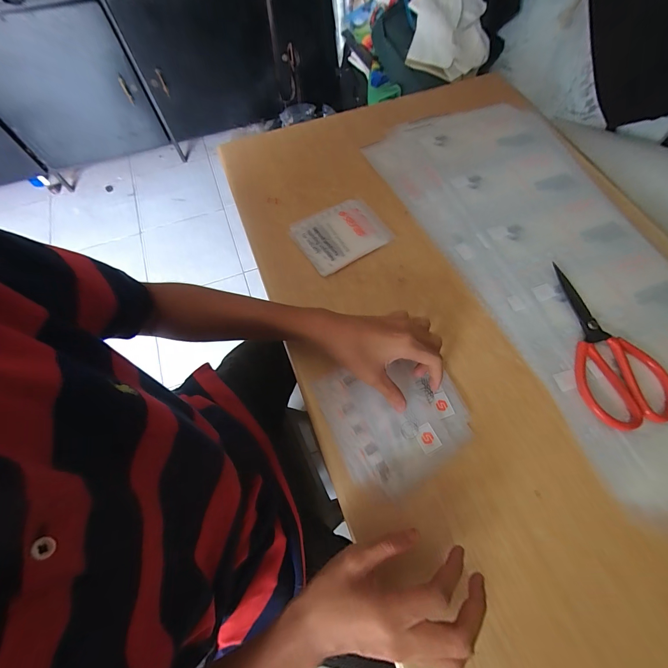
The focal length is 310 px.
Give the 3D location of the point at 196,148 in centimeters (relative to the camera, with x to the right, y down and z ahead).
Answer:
(-73.2, -98.2, 162.1)

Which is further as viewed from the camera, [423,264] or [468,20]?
[468,20]

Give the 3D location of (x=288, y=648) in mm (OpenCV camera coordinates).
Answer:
(-36, 250, 243)

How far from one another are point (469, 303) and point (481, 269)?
5.8 cm

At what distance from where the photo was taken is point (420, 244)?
45.0cm

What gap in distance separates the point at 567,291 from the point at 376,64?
1151 millimetres

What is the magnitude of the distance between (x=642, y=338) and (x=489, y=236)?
22.5cm

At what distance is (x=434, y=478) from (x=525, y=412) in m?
0.13

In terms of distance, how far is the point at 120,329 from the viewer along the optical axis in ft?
1.10

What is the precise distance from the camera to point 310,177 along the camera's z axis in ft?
1.67

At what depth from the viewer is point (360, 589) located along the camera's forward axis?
0.24 metres

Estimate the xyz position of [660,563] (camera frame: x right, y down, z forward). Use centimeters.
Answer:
(31.1, 21.9, 29.0)

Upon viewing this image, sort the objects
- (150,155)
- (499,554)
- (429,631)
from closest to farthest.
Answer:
1. (429,631)
2. (499,554)
3. (150,155)

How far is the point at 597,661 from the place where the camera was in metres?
0.26

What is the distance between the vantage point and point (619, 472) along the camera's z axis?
0.32 metres

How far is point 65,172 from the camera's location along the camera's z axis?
4.778 feet

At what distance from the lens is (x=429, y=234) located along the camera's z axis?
0.46 metres

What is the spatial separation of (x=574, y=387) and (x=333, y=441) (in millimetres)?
287

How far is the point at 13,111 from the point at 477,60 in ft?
5.59

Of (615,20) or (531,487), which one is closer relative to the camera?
(531,487)

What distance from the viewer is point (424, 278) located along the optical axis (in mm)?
428

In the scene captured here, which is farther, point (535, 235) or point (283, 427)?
point (283, 427)

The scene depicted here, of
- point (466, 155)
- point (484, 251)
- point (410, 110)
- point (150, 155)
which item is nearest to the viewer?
point (484, 251)
